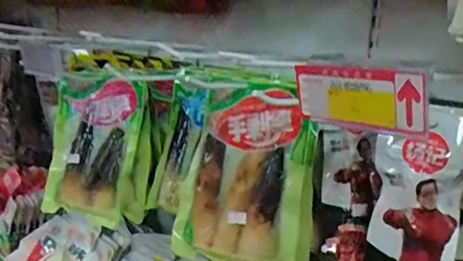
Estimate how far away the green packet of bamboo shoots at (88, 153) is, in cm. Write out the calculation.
Edges: (121, 79), (99, 225)
Actual span ~ 20.9 cm
Apparent span = sqrt((121 - 99)**2 + (225 - 79)**2) = 148 px
Focal length ~ 500 px
Distance from the camera = focal length * actual span / apparent span = 500 * 20.9 / 148 = 70.6 cm
